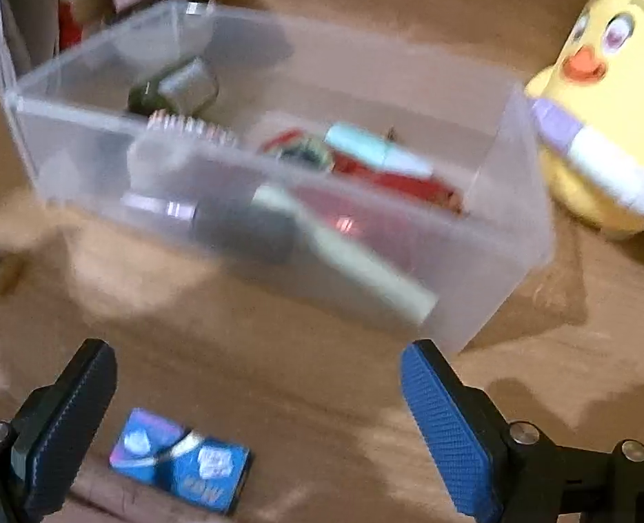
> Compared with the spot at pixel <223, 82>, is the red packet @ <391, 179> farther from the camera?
No
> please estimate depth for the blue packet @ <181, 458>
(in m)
0.136 metres
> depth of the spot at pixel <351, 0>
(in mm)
321 millimetres
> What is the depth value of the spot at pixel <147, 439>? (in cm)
13.8 centimetres
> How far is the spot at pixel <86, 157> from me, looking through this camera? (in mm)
175 millimetres
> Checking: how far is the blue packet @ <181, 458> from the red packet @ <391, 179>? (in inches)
6.8 inches
